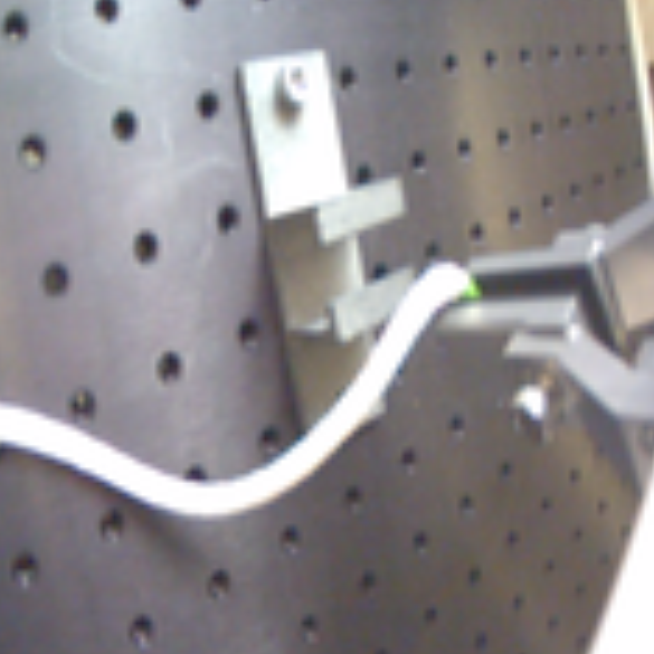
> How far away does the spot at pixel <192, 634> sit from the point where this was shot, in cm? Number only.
15.0
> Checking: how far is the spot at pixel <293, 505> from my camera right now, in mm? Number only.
168
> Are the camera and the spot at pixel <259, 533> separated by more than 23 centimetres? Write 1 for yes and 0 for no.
0
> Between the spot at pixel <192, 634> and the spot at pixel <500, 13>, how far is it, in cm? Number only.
20.3
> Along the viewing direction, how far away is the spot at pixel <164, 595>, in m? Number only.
0.146
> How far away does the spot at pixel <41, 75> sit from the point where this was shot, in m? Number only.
0.125
